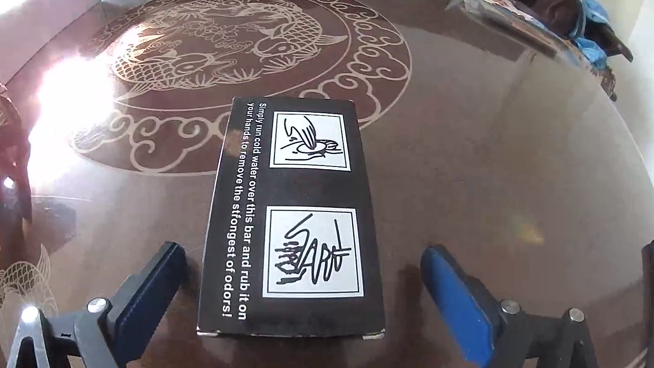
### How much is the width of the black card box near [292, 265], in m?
0.057 metres

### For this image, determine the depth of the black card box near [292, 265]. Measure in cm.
8.4 centimetres

